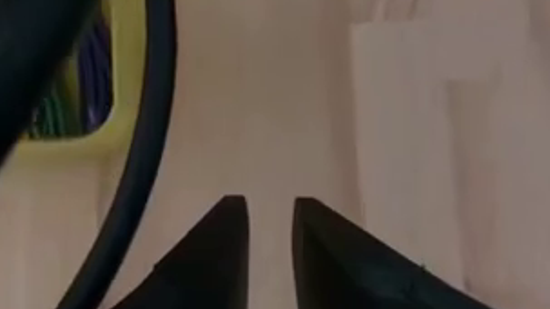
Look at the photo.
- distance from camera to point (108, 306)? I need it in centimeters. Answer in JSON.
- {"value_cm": 30.8}
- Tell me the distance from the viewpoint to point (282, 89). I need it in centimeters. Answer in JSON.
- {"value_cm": 31.9}
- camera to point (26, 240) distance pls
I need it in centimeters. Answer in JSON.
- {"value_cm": 31.3}
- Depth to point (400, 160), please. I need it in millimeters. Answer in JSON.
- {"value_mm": 310}
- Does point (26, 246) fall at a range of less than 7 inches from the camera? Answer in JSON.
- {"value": false}
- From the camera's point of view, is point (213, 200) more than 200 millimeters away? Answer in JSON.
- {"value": true}
